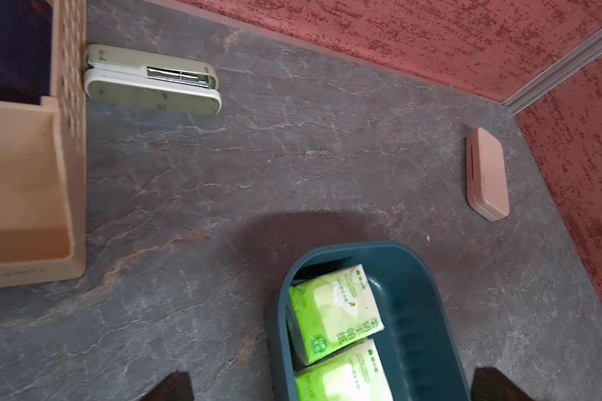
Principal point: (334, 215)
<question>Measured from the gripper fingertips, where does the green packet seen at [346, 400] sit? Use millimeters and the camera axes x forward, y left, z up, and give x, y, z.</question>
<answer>(114, -9, -71)</answer>
